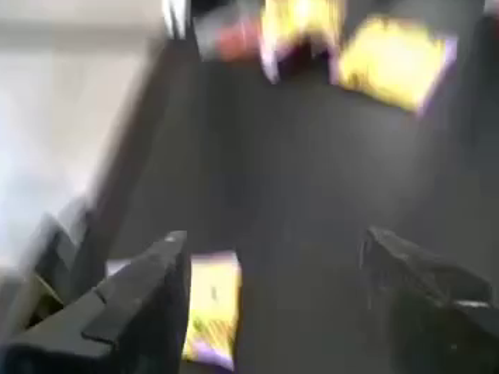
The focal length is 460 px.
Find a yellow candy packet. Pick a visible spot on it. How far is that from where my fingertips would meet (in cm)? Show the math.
Where the fingertips would meet: at (274, 255), depth ~ 10.9 cm
Yellow candy packet: at (395, 59), depth ~ 39.2 cm
Forward = object depth - fingertip depth = 39.2 - 10.9 = 28.3 cm
Right of the fingertips ~ 13.2 cm
Down from the fingertips ~ -12.0 cm
Distance = sqrt(forward**2 + right**2 + down**2) = sqrt(28.3**2 + 13.2**2 + (-12.0)**2) = 33.5 cm
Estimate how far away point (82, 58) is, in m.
1.78
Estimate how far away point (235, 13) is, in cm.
46.0
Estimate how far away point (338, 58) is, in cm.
40.5
